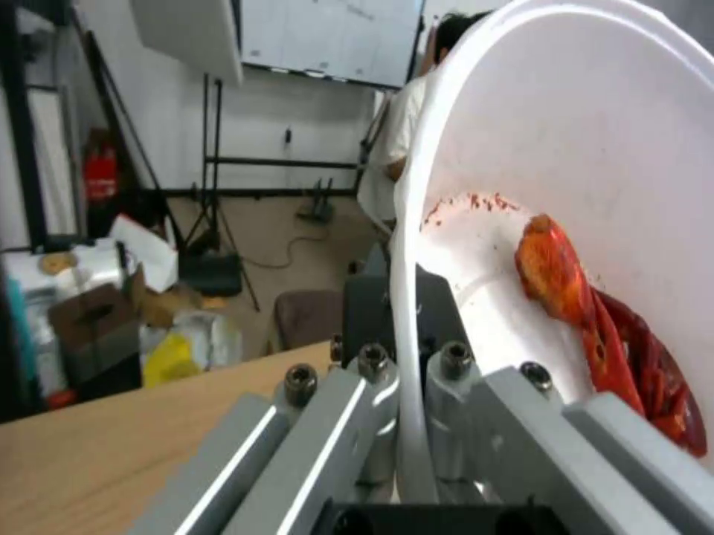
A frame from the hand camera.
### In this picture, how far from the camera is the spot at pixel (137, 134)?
Depth: 2.51 meters.

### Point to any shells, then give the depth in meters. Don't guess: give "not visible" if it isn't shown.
(595, 328), 0.20 meters

